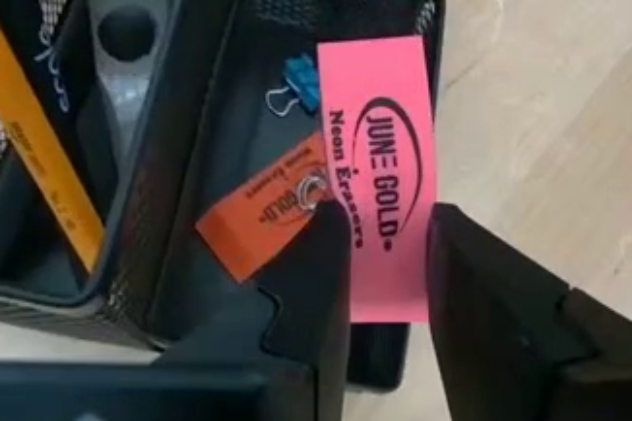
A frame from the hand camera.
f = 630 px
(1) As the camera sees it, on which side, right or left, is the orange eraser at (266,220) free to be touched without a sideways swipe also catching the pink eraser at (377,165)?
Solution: left
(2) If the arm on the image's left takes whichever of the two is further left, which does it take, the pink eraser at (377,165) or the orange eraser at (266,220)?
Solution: the orange eraser
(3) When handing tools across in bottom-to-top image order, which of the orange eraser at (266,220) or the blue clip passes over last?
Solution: the blue clip
